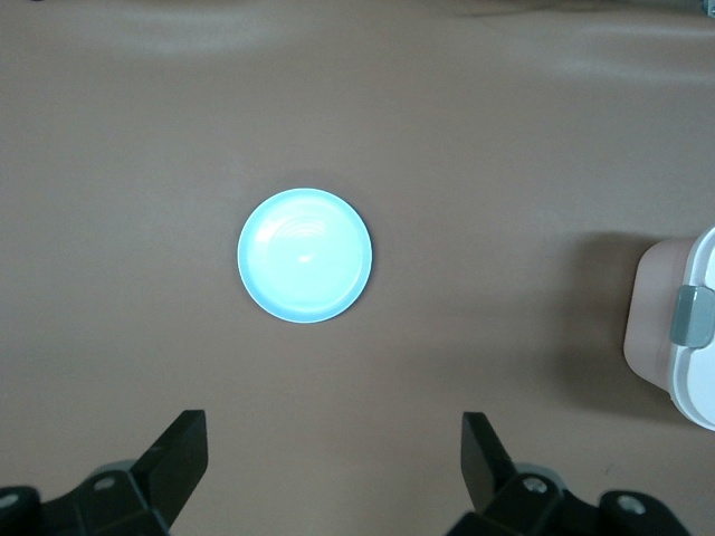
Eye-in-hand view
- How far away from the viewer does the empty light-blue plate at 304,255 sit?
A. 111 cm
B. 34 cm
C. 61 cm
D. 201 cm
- C.
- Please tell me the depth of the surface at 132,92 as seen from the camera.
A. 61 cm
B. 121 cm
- A.
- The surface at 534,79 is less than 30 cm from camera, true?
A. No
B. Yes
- A.
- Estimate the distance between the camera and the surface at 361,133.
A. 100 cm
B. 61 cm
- B.
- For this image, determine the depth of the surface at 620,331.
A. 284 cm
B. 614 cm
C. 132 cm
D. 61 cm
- D.
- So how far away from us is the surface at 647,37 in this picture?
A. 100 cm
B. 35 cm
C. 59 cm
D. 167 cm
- C.
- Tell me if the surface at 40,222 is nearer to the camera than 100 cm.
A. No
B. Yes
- B.
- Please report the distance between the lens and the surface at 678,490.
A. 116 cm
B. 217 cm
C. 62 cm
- C.
